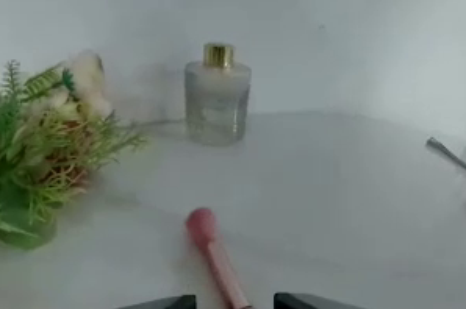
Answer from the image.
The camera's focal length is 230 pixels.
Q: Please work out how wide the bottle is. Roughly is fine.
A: I'd estimate 6 cm.
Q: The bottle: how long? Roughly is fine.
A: Looks like 10 cm.
